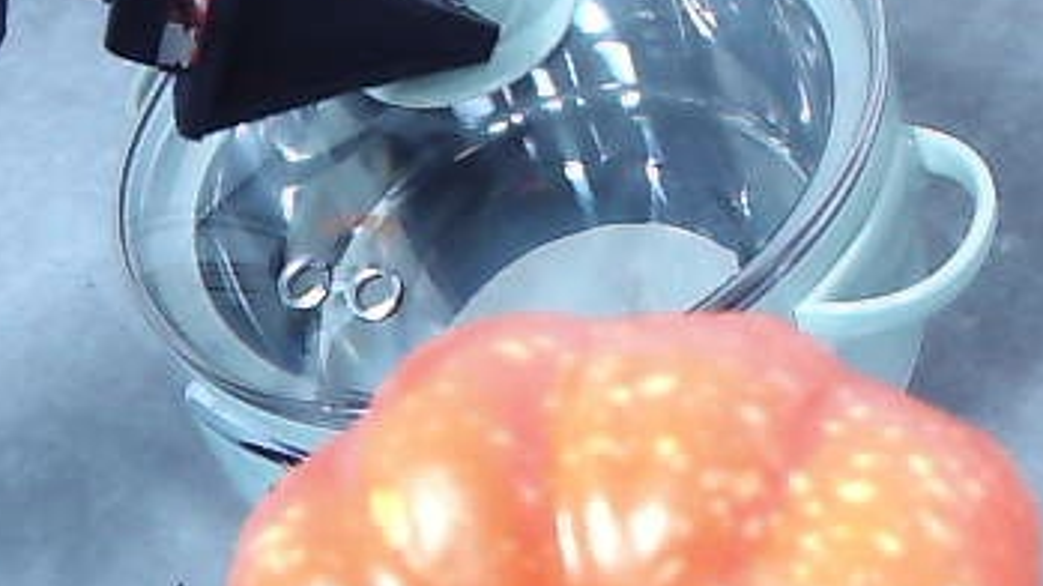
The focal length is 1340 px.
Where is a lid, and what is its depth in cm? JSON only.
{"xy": [664, 130], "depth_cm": 49.9}
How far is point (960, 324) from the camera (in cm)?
49.6
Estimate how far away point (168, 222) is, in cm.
43.1
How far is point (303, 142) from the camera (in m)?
0.480
